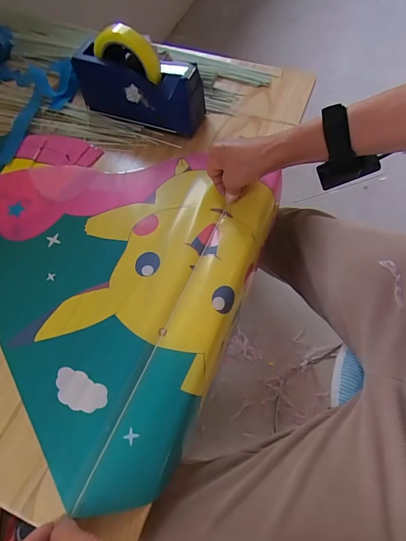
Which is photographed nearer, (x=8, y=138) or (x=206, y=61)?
(x=8, y=138)

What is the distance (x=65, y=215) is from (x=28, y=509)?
1.208 ft

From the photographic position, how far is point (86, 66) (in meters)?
0.525

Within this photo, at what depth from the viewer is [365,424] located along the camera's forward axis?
36.0cm

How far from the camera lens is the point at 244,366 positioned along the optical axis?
2.891 ft

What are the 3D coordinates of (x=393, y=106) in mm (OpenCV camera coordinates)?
(190, -164, 332)

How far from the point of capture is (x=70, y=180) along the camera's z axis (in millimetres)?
526

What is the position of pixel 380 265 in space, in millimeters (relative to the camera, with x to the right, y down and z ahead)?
(244, -6, 457)

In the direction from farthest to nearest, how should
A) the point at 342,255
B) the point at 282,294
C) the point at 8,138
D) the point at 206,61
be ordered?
the point at 282,294 > the point at 206,61 > the point at 8,138 > the point at 342,255

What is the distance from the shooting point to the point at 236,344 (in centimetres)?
90.4

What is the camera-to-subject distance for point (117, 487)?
335 mm

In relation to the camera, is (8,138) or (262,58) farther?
(262,58)

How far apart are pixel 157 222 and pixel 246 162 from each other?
16.2cm

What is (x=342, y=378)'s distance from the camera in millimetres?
463

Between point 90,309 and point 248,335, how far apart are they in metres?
0.562

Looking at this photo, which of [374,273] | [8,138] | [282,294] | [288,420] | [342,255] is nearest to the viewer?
[374,273]

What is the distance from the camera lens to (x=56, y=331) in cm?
42.5

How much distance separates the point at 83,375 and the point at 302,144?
1.225 ft

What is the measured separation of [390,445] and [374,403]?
0.045 m

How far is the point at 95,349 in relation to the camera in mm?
413

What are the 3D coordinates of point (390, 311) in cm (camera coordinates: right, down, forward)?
(23.0, 5.1, 41.0)

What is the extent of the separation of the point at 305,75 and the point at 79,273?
515mm

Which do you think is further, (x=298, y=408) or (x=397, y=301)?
(x=298, y=408)
